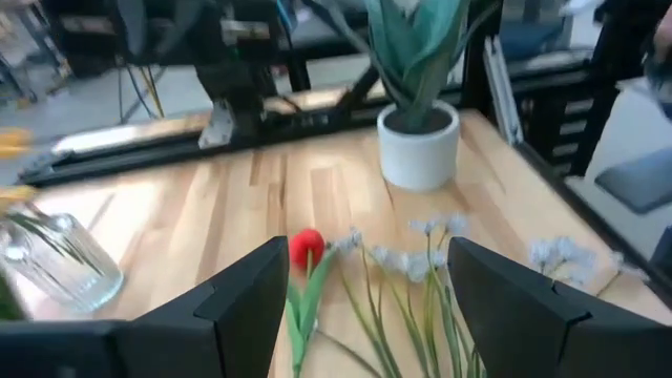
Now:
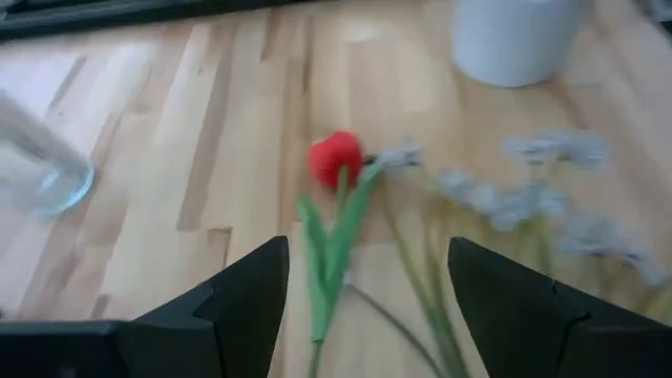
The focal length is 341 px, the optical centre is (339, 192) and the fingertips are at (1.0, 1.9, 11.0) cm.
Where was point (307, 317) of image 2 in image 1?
[289, 352]
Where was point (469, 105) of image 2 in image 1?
[395, 204]
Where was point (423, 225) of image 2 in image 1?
[368, 287]
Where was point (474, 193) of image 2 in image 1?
[397, 261]
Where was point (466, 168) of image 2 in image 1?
[394, 247]
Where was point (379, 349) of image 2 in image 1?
[342, 373]
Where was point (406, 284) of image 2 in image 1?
[358, 327]
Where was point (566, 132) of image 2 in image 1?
[458, 216]
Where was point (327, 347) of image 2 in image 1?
[304, 372]
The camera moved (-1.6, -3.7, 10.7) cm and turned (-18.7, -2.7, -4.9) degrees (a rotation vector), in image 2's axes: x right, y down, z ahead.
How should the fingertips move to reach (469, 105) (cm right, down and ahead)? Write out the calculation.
Same point in image 1: (395, 204)
Lens distortion: small
Without the rotation = (395, 204) rotated by (18.7, 2.7, 4.9) degrees = (418, 95)
Shift in x = 418 - 469 = -51 px
Pixels from centre = 418 - 339 = 79 px
Depth = (focal length × move right - pixels from centre × move ahead) / shift = (341 × (-1.6) - 79 × 10.7) / (-51) = (-545.6 - 845.3) / (-51) = -1390.9 / (-51) = 27.3 cm
Right of the camera = (x - centre x) × depth / focal length = (469 - 339) × 27.3 / 341 = 10.4 cm
Down from the camera = (y - centre y) × depth / focal length = (105 - 192) × 27.3 / 341 = -7.0 cm
Offset = (right, down, depth) - fingertips = (10.4, -7.0, 27.3) - (1.0, 1.9, 11.0) = (9.4, -8.9, 16.3) cm
Would closing now pinch that exact spot? no
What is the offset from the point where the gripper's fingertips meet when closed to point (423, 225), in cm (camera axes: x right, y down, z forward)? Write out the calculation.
Same point in image 1: (368, 287)
Lens distortion: small
Without the rotation = (368, 287) rotated by (18.7, 2.7, 4.9) degrees = (380, 176)
Shift in y = 176 - 225 = -49 px
Pixels from centre = 176 - 192 = -16 px
Depth = (focal length × move down - pixels from centre × move ahead) / shift = (341 × (-3.7) - (-16) × 10.7) / (-49) = (-1261.7 - (-171.2)) / (-49) = -1090.5 / (-49) = 22.3 cm
Right of the camera = (x - centre x) × depth / focal length = (423 - 339) × 22.3 / 341 = 5.5 cm
Down from the camera = (y - centre y) × depth / focal length = (225 - 192) × 22.3 / 341 = 2.2 cm
Offset = (right, down, depth) - fingertips = (5.5, 2.2, 22.3) - (1.0, 1.9, 11.0) = (4.5, 0.3, 11.3) cm
Would closing now pinch that exact spot? no
